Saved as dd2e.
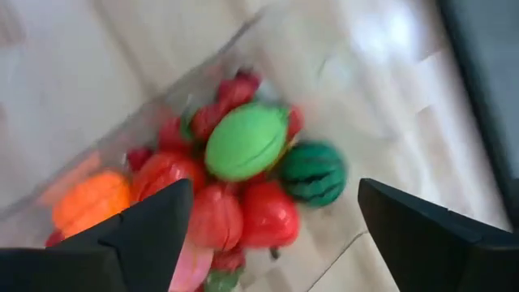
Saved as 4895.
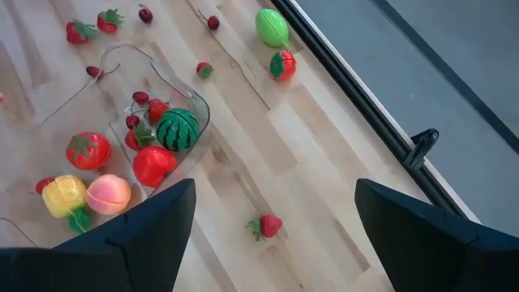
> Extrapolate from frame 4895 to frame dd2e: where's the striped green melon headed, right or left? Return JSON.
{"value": "right"}
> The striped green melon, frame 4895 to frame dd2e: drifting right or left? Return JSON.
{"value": "right"}
